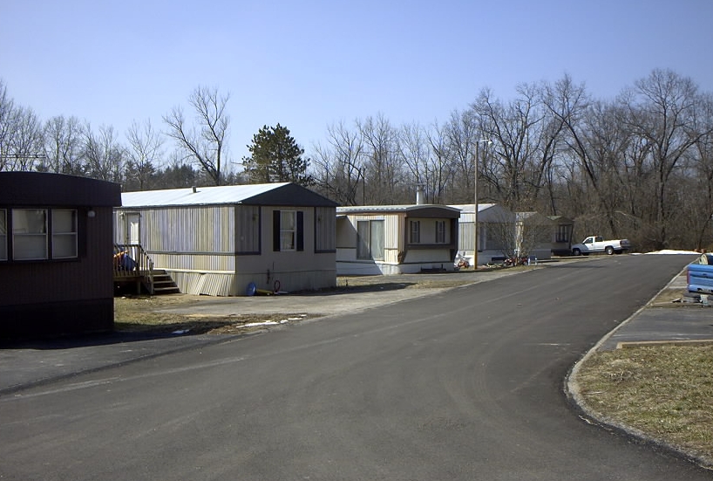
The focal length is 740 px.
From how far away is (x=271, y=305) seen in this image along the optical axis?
21785 millimetres

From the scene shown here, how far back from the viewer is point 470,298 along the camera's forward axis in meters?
23.4

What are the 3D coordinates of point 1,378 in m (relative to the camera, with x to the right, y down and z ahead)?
(-5.05, 1.96, 10.50)

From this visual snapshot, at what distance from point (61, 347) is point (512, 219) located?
32.5 m

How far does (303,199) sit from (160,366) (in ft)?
52.9

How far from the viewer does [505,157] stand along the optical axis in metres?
70.3

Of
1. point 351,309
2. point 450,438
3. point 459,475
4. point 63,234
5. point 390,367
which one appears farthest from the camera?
point 351,309

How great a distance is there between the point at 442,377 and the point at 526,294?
1483 centimetres

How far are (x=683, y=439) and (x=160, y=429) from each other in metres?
5.02

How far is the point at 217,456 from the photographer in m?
6.42

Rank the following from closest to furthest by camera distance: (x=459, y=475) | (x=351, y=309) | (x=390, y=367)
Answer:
1. (x=459, y=475)
2. (x=390, y=367)
3. (x=351, y=309)

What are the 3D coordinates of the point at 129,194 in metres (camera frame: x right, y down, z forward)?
(-10.27, -2.09, 33.38)

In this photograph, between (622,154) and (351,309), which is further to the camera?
(622,154)

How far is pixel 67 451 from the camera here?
6645 mm

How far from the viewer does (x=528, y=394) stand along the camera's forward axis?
910cm

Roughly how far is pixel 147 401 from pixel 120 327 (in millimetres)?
8362

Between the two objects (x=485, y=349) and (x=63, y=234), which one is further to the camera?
(x=63, y=234)

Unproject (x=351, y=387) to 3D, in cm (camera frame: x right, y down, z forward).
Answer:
(-6, 189, 952)

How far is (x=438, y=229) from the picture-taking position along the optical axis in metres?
38.4

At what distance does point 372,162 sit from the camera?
70033 millimetres

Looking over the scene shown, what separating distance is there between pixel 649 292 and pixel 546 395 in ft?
57.5

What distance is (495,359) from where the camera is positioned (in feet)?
38.5

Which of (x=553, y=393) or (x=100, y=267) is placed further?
(x=100, y=267)
